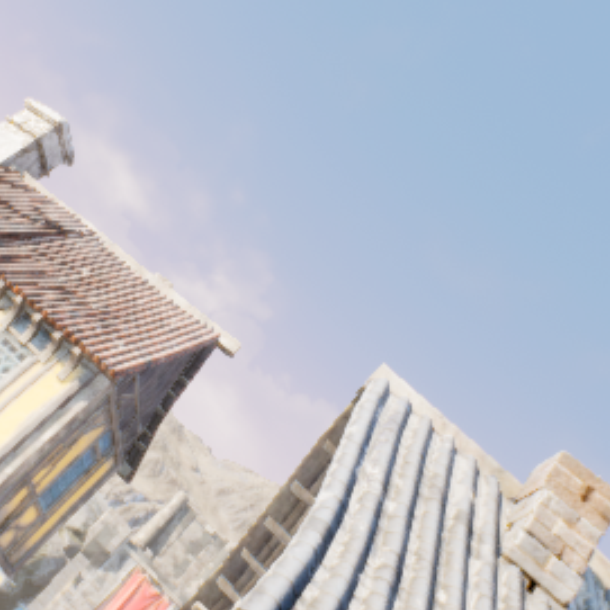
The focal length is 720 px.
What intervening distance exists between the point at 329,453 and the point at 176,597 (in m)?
41.0

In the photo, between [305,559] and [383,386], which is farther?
[383,386]

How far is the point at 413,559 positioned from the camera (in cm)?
488

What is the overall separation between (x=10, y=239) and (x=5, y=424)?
435cm

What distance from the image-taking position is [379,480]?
529 cm

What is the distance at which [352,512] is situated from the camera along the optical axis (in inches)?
190

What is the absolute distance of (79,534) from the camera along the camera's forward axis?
4723cm

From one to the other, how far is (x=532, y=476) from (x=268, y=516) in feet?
7.78

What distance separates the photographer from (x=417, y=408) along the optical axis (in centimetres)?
686

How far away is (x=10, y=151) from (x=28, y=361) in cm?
715

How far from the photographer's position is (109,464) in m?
14.9

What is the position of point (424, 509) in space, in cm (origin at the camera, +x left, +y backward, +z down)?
(-81, -549, 144)

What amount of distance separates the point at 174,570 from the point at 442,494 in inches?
1885

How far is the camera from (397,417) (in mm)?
6345

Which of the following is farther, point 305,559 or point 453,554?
point 453,554

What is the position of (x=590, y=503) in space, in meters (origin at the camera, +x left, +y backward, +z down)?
(-2.16, -6.11, 1.49)

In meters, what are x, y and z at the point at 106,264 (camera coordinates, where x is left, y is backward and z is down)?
(4.40, -15.38, -0.91)

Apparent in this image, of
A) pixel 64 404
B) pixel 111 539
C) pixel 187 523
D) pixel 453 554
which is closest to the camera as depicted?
pixel 453 554

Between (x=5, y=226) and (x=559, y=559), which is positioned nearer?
(x=559, y=559)

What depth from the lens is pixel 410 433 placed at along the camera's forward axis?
6398 mm

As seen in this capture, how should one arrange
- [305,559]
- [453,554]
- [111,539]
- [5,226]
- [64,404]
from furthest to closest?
[111,539] > [5,226] > [64,404] > [453,554] > [305,559]

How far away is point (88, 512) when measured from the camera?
4866cm

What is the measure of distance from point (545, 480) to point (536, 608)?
100 cm
